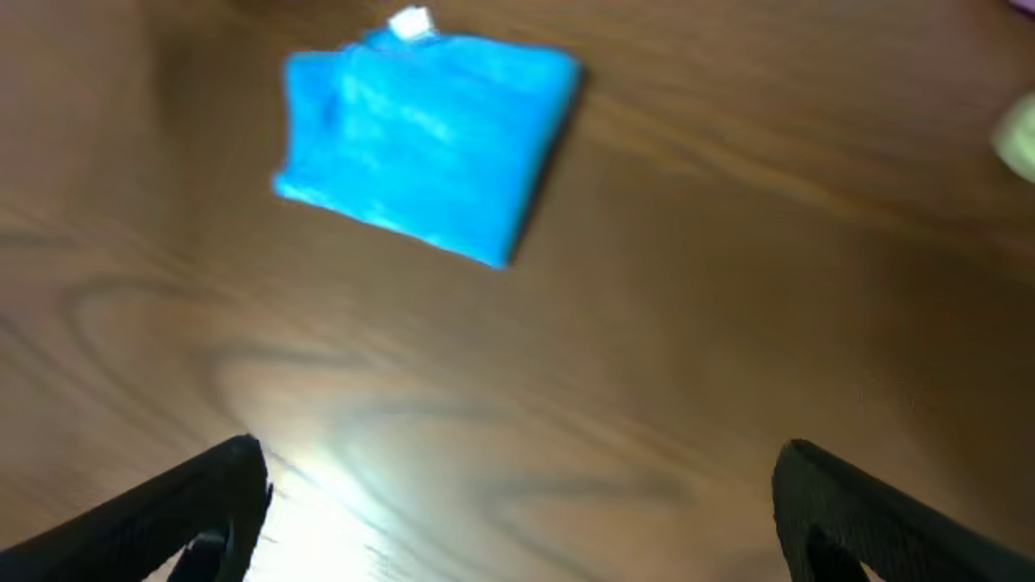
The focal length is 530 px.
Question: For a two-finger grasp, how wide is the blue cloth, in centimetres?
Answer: 16.9

